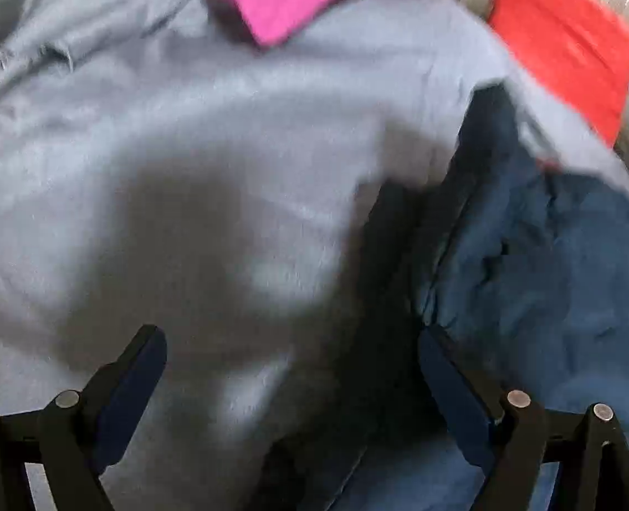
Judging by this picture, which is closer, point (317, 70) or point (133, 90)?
point (133, 90)

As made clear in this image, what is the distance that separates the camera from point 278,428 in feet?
0.465

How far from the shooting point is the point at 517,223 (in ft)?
0.472

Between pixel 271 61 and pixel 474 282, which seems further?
pixel 271 61

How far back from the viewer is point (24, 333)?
122mm

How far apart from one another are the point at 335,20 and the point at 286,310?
1.046 ft

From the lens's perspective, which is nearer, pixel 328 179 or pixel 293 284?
pixel 293 284

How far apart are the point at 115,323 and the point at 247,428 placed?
0.080m

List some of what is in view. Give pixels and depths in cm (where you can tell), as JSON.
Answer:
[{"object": "red cloth", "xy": [571, 39]}, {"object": "large grey garment", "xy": [133, 165], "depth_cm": 18.5}, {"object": "dark blue garment", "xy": [564, 276]}]

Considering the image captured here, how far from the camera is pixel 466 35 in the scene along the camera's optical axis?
0.355 meters

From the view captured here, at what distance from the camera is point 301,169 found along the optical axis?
8.51 inches

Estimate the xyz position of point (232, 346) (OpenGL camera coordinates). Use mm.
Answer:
(-38, -43, -154)

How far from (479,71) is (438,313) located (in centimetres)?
38.3

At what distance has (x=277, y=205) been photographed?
0.198 m

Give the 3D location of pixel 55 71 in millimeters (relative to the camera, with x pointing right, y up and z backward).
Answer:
(-237, 168, -211)

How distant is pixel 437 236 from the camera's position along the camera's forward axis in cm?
13.0

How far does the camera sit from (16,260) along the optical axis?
0.138m

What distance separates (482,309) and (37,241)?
22.9cm
